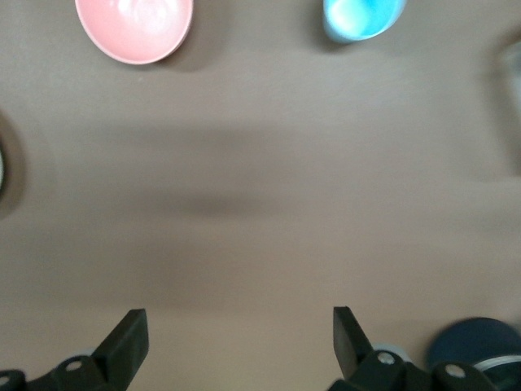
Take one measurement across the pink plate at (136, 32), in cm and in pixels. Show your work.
Real size ≈ 12.2 cm
Edges: (86, 32), (186, 32)
Apparent size = 186 - 86 = 100 px
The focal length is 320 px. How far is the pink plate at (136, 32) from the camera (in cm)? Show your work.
Depth = focal length * real size / apparent size = 320 * 12.2 / 100 = 39.0 cm
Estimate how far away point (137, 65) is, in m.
0.422
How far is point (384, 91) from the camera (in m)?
0.412
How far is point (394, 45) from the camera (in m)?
0.396
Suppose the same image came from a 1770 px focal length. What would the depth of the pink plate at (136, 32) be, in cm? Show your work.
Depth = focal length * real size / apparent size = 1770 * 12.2 / 100 = 215.9 cm
